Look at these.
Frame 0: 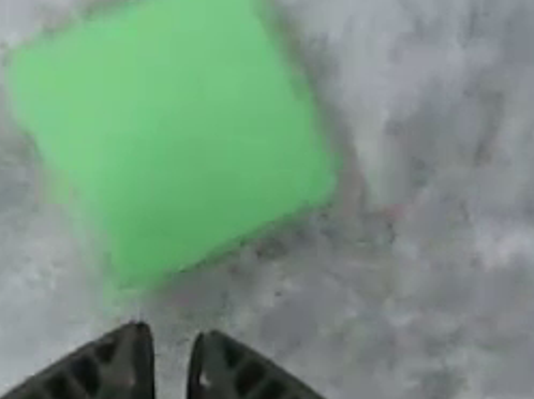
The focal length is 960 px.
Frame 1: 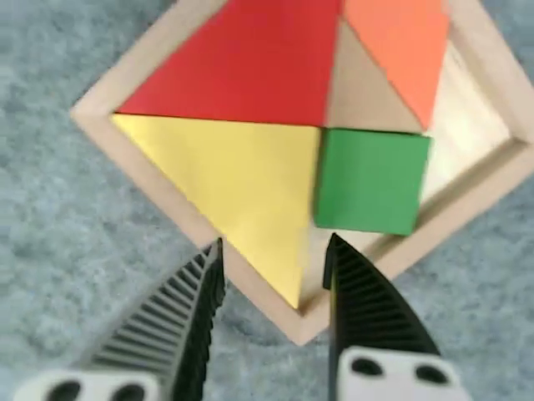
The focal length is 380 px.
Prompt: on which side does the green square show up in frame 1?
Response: Right.

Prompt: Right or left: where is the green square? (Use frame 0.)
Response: Left.

